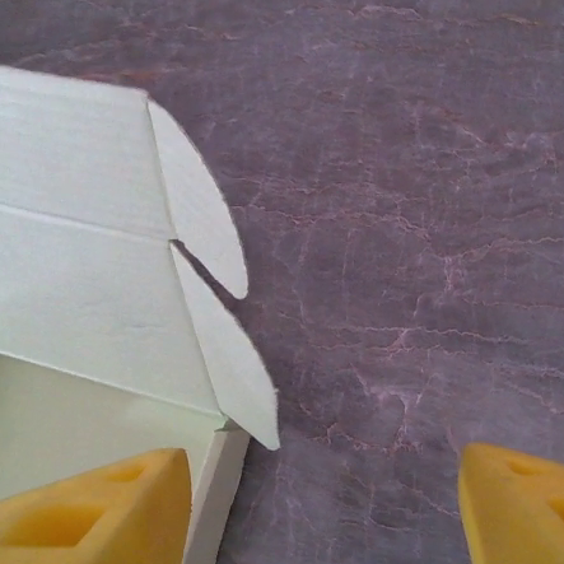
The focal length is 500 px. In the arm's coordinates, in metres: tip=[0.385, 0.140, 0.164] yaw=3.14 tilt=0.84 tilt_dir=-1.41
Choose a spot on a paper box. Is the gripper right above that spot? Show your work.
Paper box: pixel (82, 352)
Where the gripper would land: (380, 473)
Offset right in the picture ≈ -0.106 m
Offset up in the picture ≈ 0.044 m
Picture right, in the arm's axes = (cos(yaw), sin(yaw)) = (cos(3.14), sin(3.14)) = (-1.000, 0.002)
Picture up, in the arm's axes = (-sin(yaw), cos(yaw)) = (-0.002, -1.000)
Move = offset right · picture right + offset up · picture up = -0.106 · (-1.000, 0.002) + 0.044 · (-0.002, -1.000) = (0.106, -0.044) m
Goal = tip + move = (0.385, 0.140) + (0.106, -0.044) = (0.491, 0.096) m
Length of the move = √(0.106² + (-0.044)²) = 0.115 m
Lined up (within 0.02 m)? 0.115 ≥ 0.02, so no
